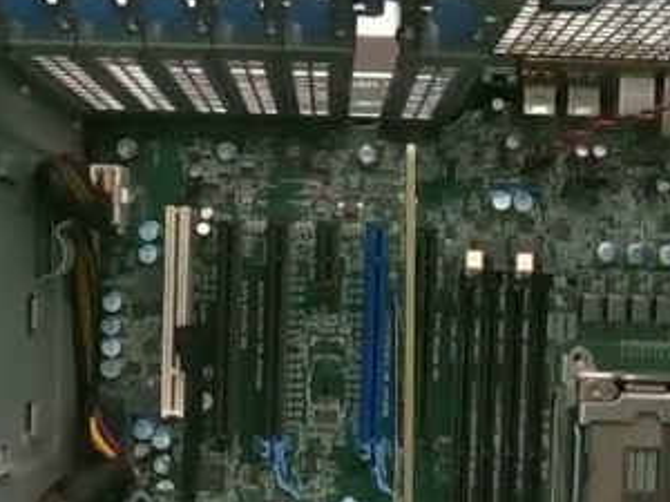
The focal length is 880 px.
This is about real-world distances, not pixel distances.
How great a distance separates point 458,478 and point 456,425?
0.02 meters

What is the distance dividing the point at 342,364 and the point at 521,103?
0.427 feet

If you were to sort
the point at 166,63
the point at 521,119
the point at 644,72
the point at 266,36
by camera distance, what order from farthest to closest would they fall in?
1. the point at 521,119
2. the point at 644,72
3. the point at 166,63
4. the point at 266,36

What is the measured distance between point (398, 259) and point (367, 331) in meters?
0.03

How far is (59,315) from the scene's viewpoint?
342 millimetres

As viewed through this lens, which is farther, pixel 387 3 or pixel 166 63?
pixel 166 63

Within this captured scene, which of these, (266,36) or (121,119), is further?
(121,119)

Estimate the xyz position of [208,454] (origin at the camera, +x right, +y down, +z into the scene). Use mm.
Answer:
(-53, 86, 366)

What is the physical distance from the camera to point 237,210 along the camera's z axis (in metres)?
0.37

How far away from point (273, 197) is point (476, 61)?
0.13 meters

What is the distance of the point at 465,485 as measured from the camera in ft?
1.19

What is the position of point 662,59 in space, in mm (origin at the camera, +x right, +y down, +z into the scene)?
(124, -72, 336)

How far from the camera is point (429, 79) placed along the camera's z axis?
295 millimetres

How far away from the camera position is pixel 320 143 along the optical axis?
37.3cm

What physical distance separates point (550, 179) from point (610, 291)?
0.05 metres

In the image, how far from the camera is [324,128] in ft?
1.22

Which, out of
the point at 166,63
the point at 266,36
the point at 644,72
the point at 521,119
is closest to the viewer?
the point at 266,36

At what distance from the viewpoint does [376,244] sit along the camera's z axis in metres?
0.36

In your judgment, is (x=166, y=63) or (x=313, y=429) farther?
(x=313, y=429)

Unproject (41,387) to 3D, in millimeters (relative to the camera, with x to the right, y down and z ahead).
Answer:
(-108, 51, 324)

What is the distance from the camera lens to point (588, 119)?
362 millimetres

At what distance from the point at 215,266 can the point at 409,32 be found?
145 millimetres

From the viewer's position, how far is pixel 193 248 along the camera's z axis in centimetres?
36.5
